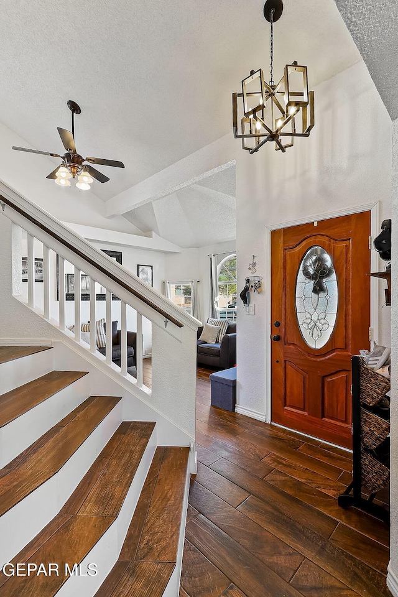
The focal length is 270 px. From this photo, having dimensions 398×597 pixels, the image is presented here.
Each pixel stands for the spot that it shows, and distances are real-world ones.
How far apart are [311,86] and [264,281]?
6.17ft

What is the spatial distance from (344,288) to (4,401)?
2544mm

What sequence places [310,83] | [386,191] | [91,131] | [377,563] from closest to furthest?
[377,563] → [386,191] → [310,83] → [91,131]

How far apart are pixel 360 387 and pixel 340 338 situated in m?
0.76

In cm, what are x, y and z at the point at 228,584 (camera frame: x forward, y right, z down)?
(120, 13, 128)

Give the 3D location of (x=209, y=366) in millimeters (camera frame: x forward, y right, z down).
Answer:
(5465, 223, 1396)

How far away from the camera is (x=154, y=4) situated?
2.19m

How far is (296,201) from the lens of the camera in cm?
260

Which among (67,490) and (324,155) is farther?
(324,155)

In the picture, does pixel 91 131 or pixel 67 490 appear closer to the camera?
pixel 67 490

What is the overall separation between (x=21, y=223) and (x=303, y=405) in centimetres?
285

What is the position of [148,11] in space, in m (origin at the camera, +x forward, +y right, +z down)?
(2.26, -0.43, -2.43)

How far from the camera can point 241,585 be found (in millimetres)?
1192

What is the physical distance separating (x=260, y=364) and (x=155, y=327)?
1.47m

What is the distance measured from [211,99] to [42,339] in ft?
9.69

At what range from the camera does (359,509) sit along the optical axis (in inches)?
65.4

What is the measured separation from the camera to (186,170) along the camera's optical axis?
3.82 meters

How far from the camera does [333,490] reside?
5.93ft

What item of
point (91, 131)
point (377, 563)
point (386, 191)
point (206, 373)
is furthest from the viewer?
point (206, 373)

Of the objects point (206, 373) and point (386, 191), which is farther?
point (206, 373)

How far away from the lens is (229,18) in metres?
2.17

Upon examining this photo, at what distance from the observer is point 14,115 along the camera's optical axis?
4238 mm

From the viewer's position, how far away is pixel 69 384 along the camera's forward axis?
1648mm
